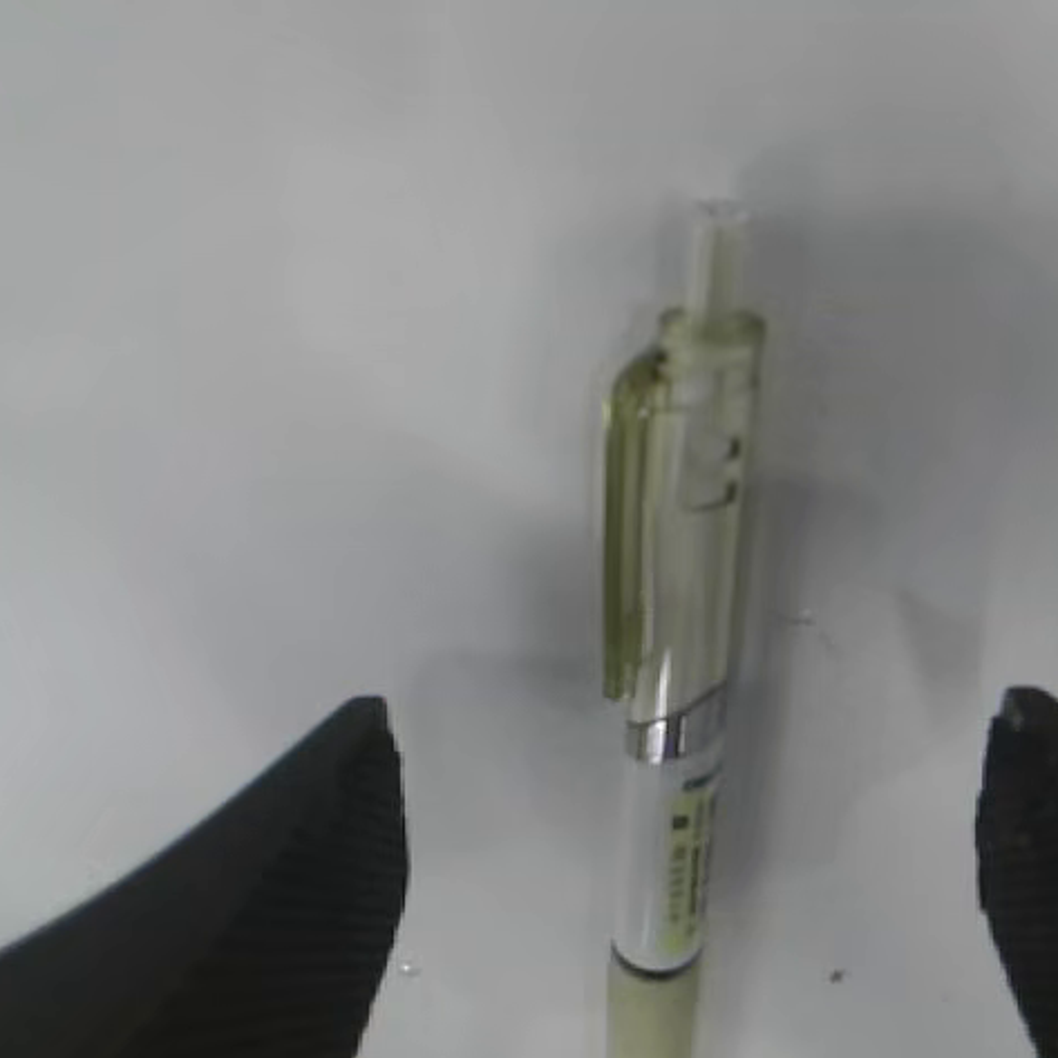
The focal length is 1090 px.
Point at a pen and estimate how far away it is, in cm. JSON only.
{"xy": [683, 397], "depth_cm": 11.0}
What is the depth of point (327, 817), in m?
0.096
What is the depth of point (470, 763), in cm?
14.1
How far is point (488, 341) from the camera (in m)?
0.118
